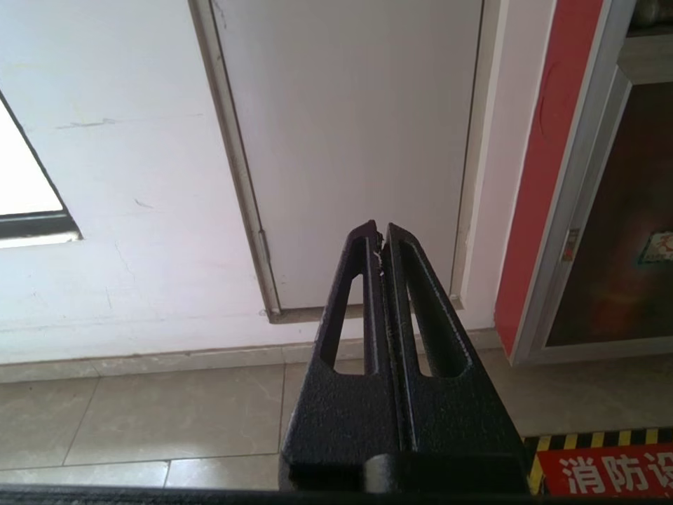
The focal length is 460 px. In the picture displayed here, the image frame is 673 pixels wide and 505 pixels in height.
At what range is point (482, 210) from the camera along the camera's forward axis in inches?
43.73

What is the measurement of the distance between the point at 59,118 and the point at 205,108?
0.30 m

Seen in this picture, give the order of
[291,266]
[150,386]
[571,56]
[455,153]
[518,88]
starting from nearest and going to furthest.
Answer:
[571,56] → [518,88] → [455,153] → [291,266] → [150,386]

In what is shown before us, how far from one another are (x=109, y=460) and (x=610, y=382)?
143.9cm

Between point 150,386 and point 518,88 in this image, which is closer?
point 518,88

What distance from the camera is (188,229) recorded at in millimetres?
1129

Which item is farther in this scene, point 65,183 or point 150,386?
point 150,386

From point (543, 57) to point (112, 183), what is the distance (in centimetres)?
95.2

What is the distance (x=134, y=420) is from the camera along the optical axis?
134.8 centimetres

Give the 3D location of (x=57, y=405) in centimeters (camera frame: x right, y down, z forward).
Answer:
(-86.0, 47.3, 140.5)

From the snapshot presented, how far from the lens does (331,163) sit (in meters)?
1.06

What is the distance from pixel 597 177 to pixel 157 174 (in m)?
0.91

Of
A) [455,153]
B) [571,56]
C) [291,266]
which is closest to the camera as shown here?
[571,56]

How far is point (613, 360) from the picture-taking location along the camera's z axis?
134.9cm

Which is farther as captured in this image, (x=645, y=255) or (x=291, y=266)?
(x=291, y=266)

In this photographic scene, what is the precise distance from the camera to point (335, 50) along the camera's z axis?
35.45 inches

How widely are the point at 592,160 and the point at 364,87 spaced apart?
0.46 m

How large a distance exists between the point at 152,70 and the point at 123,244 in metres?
0.46

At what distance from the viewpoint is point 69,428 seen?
134.4 centimetres

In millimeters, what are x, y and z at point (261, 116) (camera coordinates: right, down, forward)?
(-160, -292, 982)

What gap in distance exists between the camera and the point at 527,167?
1009mm

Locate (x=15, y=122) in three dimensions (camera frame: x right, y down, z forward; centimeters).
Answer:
(-66.5, -27.0, 95.1)

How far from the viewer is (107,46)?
857 millimetres
